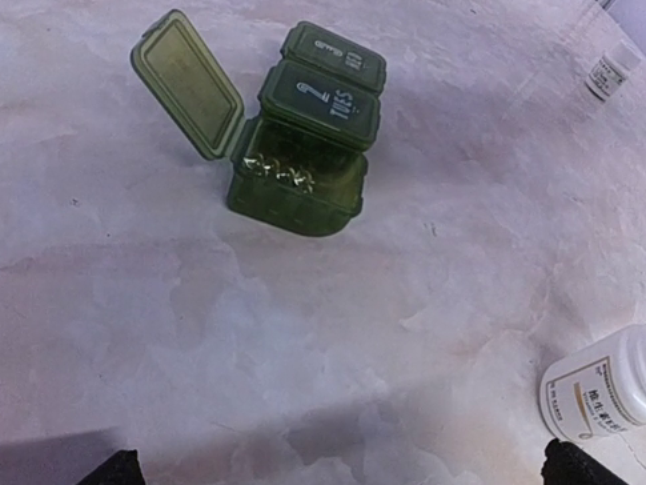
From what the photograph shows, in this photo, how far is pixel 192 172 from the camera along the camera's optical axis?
150 millimetres

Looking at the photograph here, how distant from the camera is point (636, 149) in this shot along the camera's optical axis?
0.310m

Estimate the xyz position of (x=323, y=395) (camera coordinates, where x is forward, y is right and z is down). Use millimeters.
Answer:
(127, 0, 43)

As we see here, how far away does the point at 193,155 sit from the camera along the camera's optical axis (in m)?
0.154

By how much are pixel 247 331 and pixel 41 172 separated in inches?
3.23

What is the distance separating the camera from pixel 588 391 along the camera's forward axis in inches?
5.08

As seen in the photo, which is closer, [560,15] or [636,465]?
[636,465]

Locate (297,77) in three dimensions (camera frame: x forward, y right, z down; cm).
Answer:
(15.6, -0.9, -5.7)

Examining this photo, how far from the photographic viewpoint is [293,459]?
0.115 m

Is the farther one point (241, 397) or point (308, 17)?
point (308, 17)

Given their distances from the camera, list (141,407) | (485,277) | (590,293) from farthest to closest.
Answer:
(590,293) > (485,277) > (141,407)

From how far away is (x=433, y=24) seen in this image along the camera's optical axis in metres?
0.276

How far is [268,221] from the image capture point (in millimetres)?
149

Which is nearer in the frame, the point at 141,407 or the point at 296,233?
the point at 141,407

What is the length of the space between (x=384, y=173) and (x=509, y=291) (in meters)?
0.068

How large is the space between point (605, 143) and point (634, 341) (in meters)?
0.222

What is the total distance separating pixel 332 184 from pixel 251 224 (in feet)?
0.097

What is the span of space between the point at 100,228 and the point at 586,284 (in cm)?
20.1

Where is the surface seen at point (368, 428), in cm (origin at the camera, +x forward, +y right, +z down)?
(12.6, 1.3, 5.3)

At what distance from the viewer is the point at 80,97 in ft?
0.491

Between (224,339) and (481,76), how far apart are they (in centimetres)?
22.1

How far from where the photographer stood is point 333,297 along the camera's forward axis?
5.69 inches

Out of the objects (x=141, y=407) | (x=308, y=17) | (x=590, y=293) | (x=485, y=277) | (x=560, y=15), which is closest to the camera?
(x=141, y=407)
